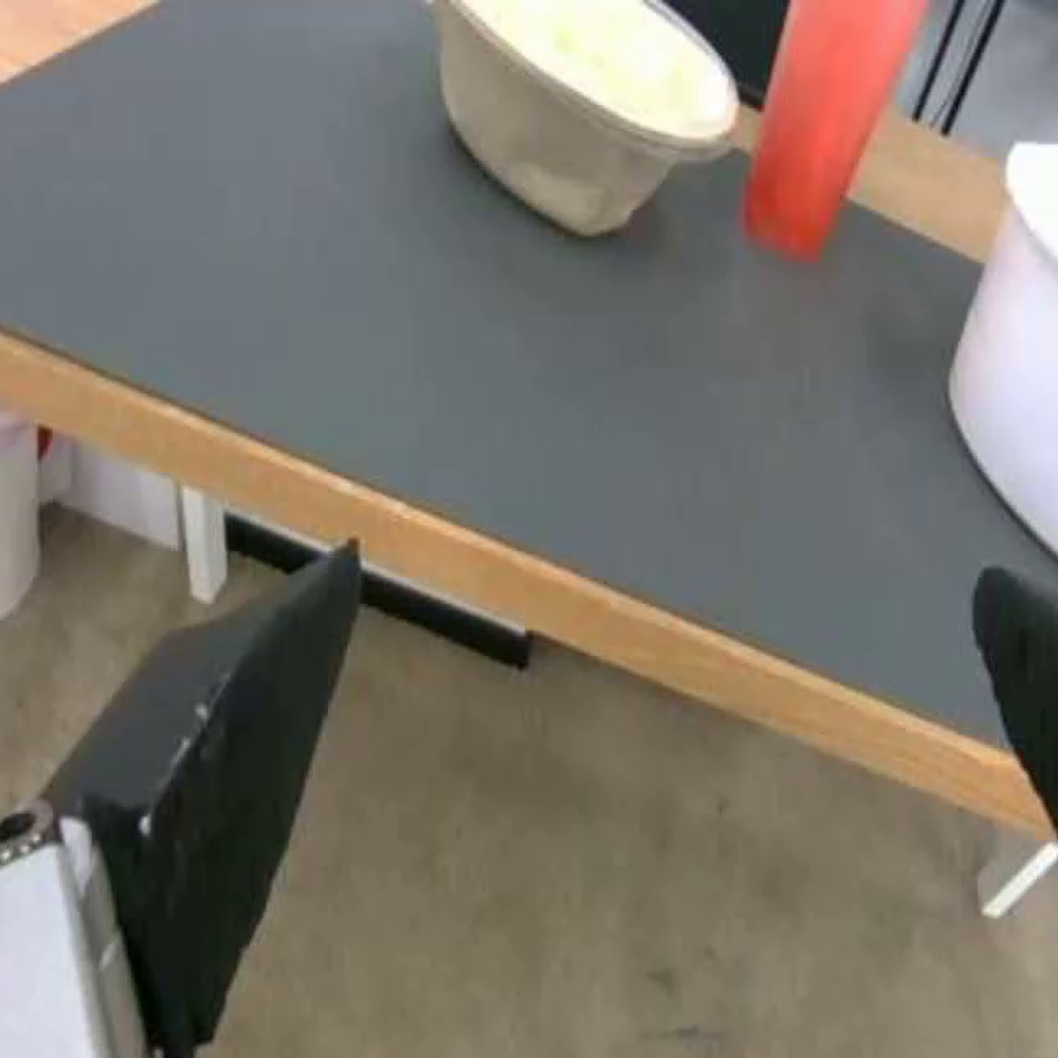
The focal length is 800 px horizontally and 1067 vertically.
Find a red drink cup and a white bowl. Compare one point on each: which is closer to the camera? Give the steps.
Red drink cup: at (809, 158), depth ≈ 44.3 cm
White bowl: at (584, 158), depth ≈ 36.2 cm
Depths: 36.2 < 44.3
Answer: white bowl
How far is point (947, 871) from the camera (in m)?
1.275
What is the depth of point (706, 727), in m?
1.294
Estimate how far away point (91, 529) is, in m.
1.157
